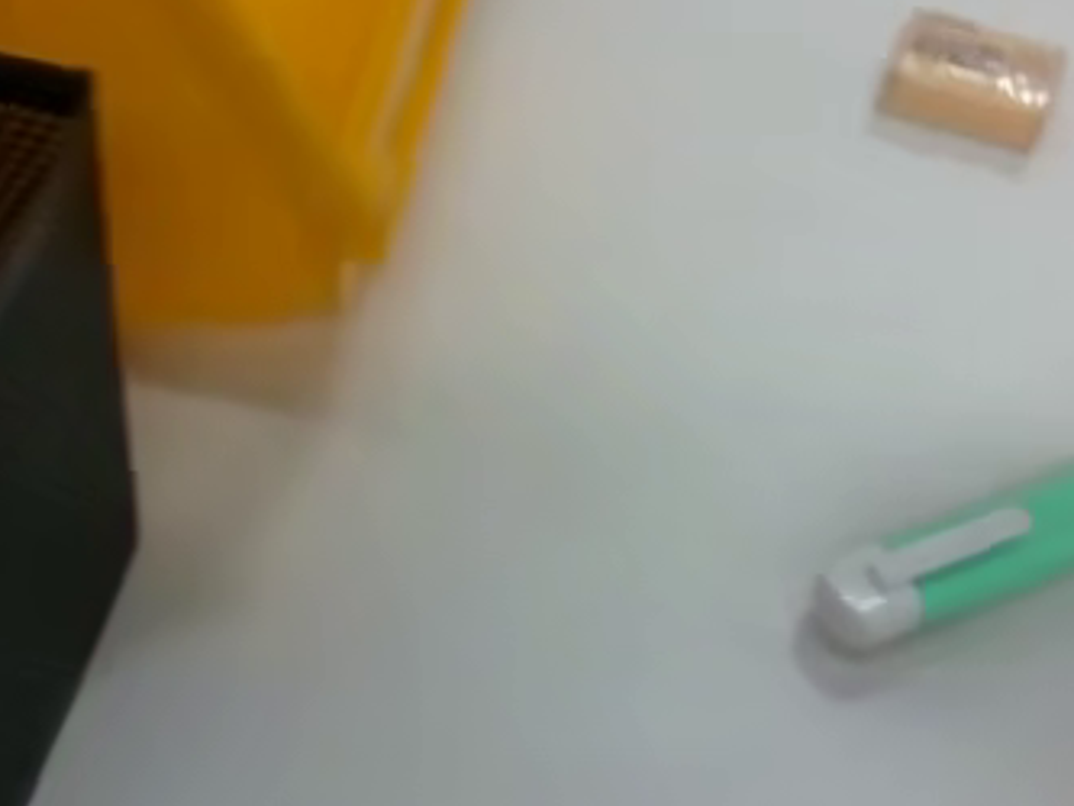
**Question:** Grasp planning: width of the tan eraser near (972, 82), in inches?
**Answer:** roughly 1.3 inches

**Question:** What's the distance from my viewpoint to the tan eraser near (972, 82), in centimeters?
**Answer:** roughly 40.5 centimeters

